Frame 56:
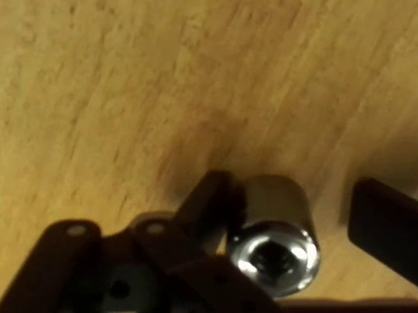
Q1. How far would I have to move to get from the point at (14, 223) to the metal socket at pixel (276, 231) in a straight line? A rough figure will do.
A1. approximately 4 inches

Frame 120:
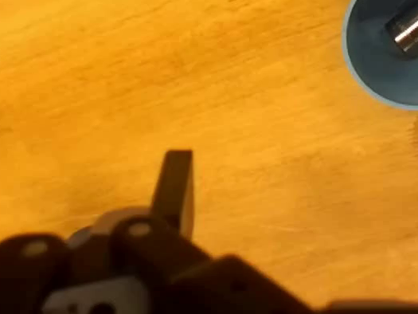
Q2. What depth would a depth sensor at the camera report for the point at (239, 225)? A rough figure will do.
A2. approximately 17 inches

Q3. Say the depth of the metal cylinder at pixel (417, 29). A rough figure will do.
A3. approximately 13 inches

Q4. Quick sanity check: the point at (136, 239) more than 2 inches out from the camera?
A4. yes

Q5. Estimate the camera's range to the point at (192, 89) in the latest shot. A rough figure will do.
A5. approximately 16 inches

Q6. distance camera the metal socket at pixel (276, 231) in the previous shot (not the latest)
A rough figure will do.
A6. approximately 5 inches

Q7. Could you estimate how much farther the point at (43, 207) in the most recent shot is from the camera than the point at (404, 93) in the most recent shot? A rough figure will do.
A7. approximately 7 inches

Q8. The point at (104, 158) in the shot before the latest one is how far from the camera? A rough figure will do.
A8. approximately 6 inches

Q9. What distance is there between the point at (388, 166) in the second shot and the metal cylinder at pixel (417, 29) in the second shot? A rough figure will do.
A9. approximately 4 inches

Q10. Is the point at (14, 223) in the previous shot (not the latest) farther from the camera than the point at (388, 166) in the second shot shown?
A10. no

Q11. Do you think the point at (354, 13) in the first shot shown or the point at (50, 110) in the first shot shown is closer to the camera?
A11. the point at (354, 13) in the first shot shown

